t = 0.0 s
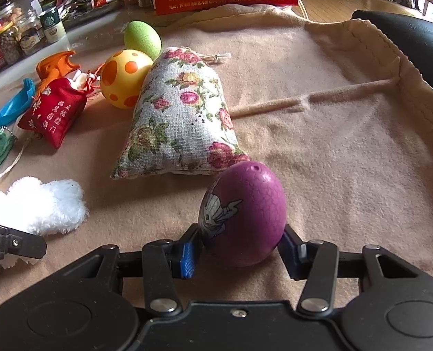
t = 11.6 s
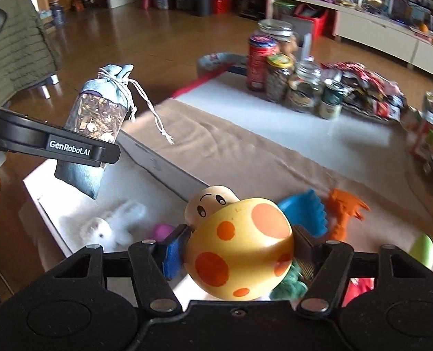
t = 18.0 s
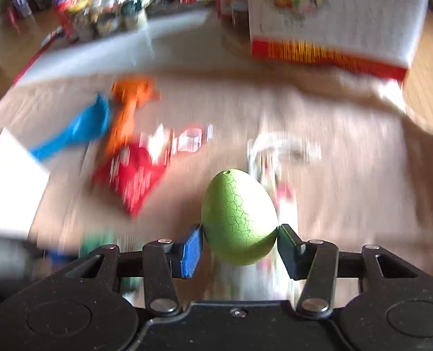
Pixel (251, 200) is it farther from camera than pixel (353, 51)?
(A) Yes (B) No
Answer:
B
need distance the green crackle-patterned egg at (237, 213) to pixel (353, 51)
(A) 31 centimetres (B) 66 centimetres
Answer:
A
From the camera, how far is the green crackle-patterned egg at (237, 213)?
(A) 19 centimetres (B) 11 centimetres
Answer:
B
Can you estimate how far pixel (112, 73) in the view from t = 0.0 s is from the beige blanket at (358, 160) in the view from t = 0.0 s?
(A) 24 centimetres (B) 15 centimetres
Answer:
A
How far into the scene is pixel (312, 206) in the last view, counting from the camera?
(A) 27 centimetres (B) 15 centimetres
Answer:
A
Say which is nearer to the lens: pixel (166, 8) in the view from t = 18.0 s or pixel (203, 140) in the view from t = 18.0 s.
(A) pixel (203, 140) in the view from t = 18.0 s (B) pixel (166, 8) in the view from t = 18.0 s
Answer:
A
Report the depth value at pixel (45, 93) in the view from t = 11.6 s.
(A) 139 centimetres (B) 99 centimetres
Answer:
A
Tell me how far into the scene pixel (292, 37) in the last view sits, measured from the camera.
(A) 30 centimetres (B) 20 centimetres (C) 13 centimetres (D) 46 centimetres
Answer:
A
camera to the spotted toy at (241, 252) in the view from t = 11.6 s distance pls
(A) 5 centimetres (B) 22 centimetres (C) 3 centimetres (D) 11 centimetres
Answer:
D
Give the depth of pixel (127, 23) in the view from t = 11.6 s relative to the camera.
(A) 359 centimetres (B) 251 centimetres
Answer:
B
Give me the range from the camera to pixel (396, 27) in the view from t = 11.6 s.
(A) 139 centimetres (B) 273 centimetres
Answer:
A
